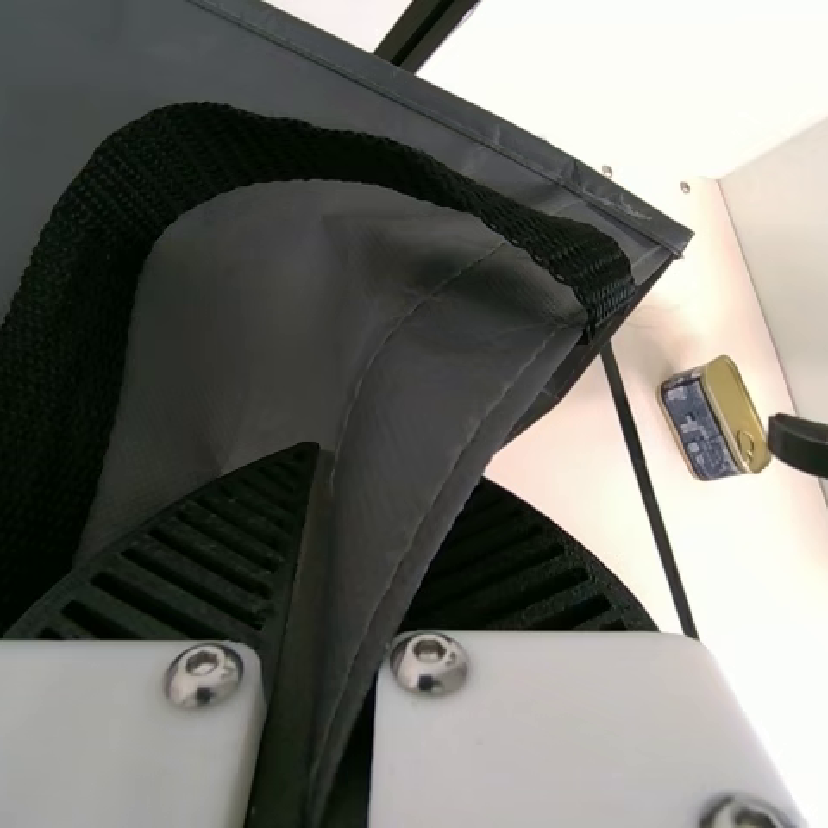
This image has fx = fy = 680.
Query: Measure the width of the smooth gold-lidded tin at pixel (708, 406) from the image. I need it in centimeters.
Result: ~6.6 cm
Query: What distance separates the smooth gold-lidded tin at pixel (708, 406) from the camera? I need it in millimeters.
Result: ~542 mm
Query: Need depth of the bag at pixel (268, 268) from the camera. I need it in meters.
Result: ~0.185 m
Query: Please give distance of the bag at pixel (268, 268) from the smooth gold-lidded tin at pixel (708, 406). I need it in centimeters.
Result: ~45.8 cm
